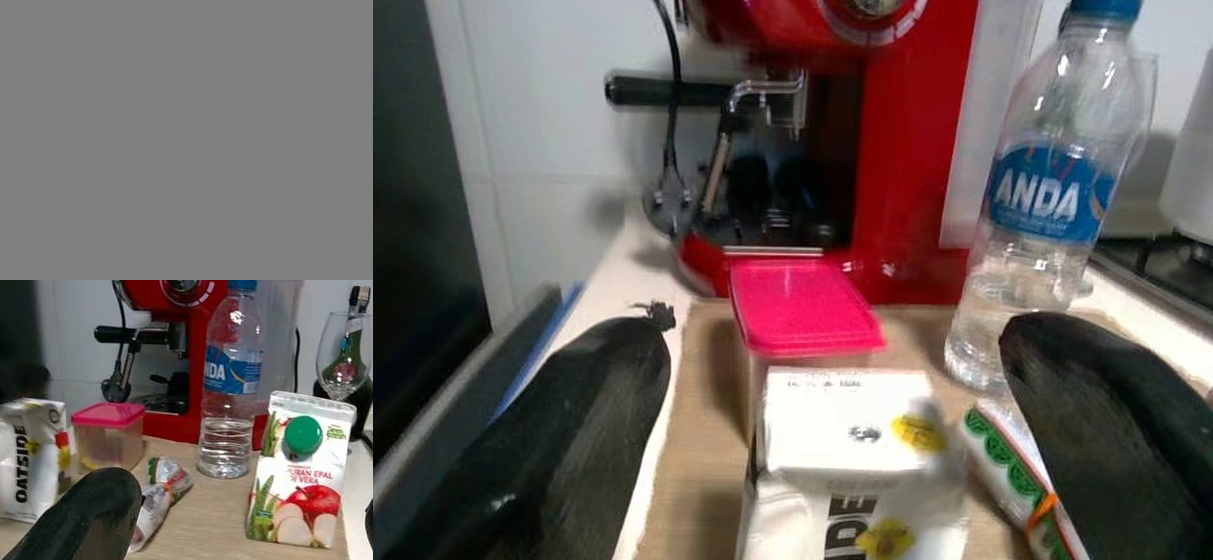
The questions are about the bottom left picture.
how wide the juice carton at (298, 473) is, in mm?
Approx. 65 mm.
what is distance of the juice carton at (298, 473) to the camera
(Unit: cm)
Approx. 29 cm.
